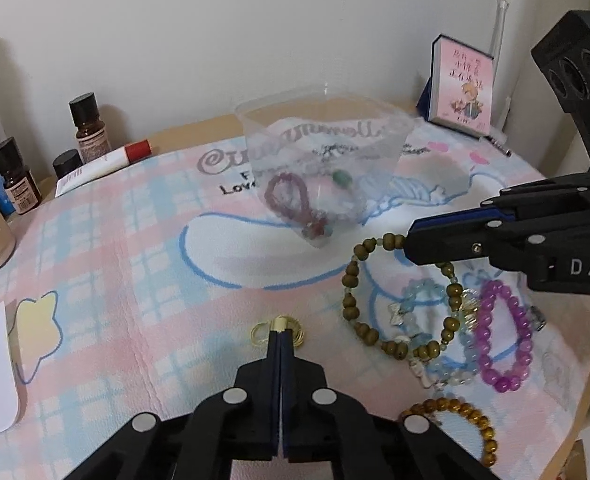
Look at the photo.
[request] Say which is more distant from the camera: point column 394, row 52 or point column 304, row 155.
[reply] Point column 394, row 52.
[request] What's the camera's distance to point column 465, row 441 in m?
[reply] About 0.104 meters.
[request] So how far away from us is point column 295, row 85 in this picture in m?
[reply] About 0.383 meters.
[request] Taking depth into account, what's the distance between point column 247, row 181 and point column 499, row 180 in m?
[reply] About 0.316 meters.
[request] How far do you reckon point column 394, row 52 is from point column 423, row 80 in m?
[reply] About 0.114 meters.
[request] Next, the distance between point column 304, row 155 and point column 295, row 85. Report lengths in m.
[reply] About 0.301 meters.
[request] ok so point column 247, row 181 and point column 423, row 80, which one is further away from the camera in this shot
[reply] Point column 423, row 80.
[request] How far from the camera would you say point column 499, row 180 is in m?
[reply] About 0.306 meters.
